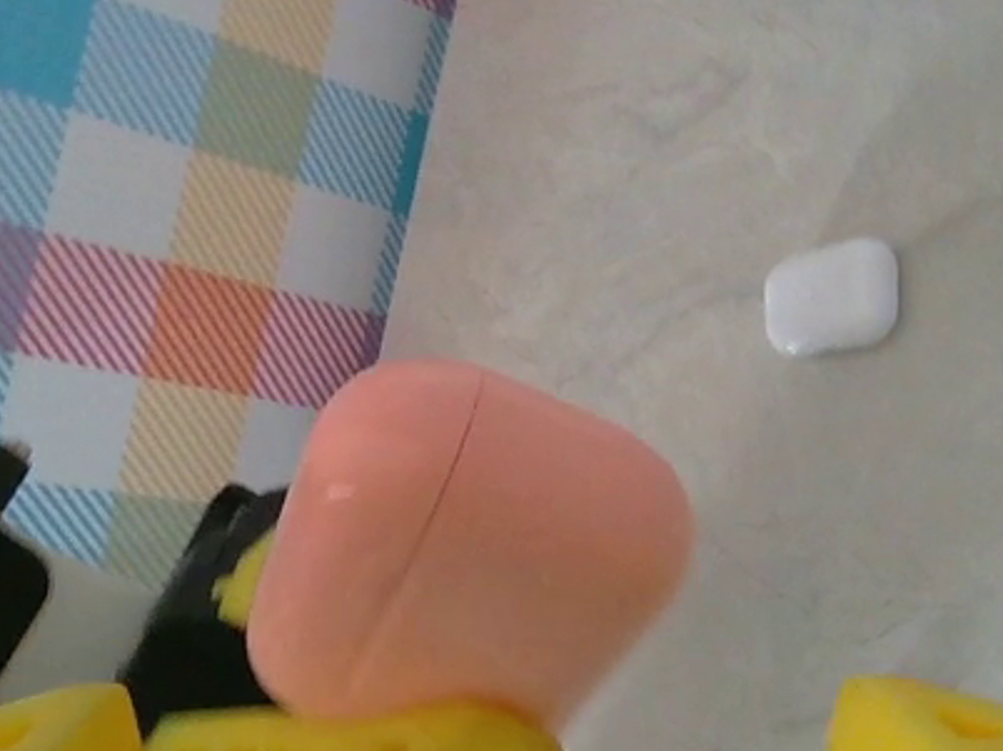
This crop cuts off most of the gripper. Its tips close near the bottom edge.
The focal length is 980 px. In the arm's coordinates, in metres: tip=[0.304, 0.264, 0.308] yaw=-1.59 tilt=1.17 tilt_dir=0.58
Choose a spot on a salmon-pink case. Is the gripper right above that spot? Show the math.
Salmon-pink case: pixel (467, 550)
Where the gripper would land: right of the picture
Offset right in the picture ≈ -0.002 m
Offset up in the picture ≈ 0.018 m
Picture right, in the arm's axes = (cos(yaw), sin(yaw)) = (cos(-1.59), sin(-1.59)) = (-0.019, -1.000)
Picture up, in the arm's axes = (-sin(yaw), cos(yaw)) = (1.000, -0.019)
Move = offset right × picture right + offset up × picture up = -0.002 × (-0.019, -1.000) + 0.018 × (1.000, -0.019) = (0.018, 0.002) m
Target = tip + move = (0.304, 0.264) + (0.018, 0.002) = (0.322, 0.266) m
Distance to move = √(0.018² + 0.002²) = 0.018 m
Lined up (within 0.02 m)? 0.018 < 0.02, so yes
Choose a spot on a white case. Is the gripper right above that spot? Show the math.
White case: pixel (832, 295)
Where the gripper would land: right of the picture
Offset right in the picture ≈ -0.124 m
Offset up in the picture ≈ 0.179 m
Picture right, in the arm's axes = (cos(yaw), sin(yaw)) = (cos(-1.59), sin(-1.59)) = (-0.019, -1.000)
Picture up, in the arm's axes = (-sin(yaw), cos(yaw)) = (1.000, -0.019)
Move = offset right × picture right + offset up × picture up = -0.124 × (-0.019, -1.000) + 0.179 × (1.000, -0.019) = (0.181, 0.121) m
Target = tip + move = (0.304, 0.264) + (0.181, 0.121) = (0.485, 0.385) m
Distance to move = √(0.181² + 0.121²) = 0.218 m
Lined up (within 0.02 m)? 0.218 ≥ 0.02, so no
